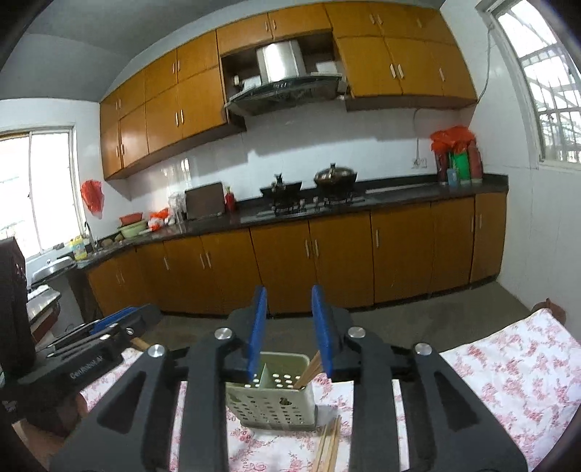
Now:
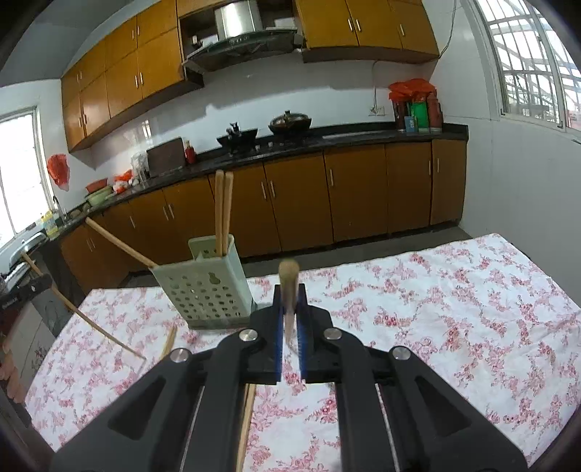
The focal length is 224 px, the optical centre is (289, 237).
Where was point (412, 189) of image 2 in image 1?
[455, 248]
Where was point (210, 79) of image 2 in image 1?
[253, 124]
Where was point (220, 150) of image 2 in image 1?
[261, 199]
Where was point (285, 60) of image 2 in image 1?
[328, 107]
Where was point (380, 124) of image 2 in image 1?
[423, 177]
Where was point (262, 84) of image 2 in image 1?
[306, 133]
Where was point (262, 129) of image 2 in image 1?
[306, 181]
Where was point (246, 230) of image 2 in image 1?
[285, 288]
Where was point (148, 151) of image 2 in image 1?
[186, 192]
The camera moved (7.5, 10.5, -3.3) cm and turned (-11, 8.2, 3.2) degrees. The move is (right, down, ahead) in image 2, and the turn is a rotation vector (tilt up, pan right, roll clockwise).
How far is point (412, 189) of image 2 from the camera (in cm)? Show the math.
Match in image 1: (455, 248)
Lens distortion: too large to triangulate
Estimated depth ≈ 139.8 cm
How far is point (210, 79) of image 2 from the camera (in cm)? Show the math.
Match in image 1: (253, 124)
Lens distortion: too large to triangulate
Estimated depth ≈ 151.8 cm
